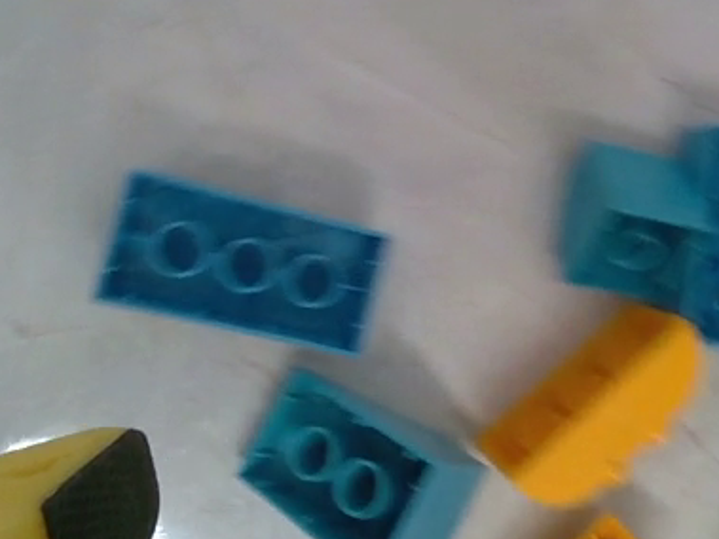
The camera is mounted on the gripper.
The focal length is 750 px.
Prompt: Turned upside down, would this picture show the blue brick at column 638, row 230 on the gripper's left?
Response: yes

Prompt: To get the blue lego at column 205, row 255 sliding away from the blue brick at column 638, row 230, which side of it do I hit, right or left, camera view?
Response: right

Prompt: Suppose the blue lego at column 205, row 255 gets nudged to the right in the picture; would it end up more centred?
Response: yes

